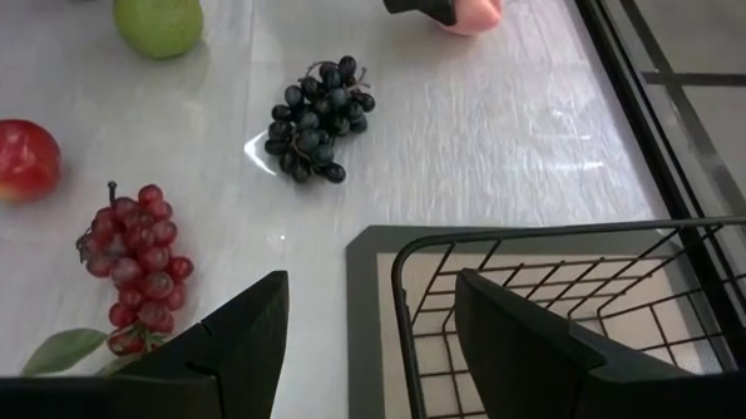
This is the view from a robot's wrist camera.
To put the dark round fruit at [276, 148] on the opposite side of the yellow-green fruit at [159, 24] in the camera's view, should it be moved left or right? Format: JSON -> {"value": "left"}
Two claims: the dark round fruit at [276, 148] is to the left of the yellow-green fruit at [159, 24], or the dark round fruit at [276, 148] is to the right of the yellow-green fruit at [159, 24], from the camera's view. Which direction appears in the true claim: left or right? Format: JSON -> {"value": "right"}
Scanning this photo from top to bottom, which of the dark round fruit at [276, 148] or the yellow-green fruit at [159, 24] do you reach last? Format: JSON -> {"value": "the dark round fruit"}
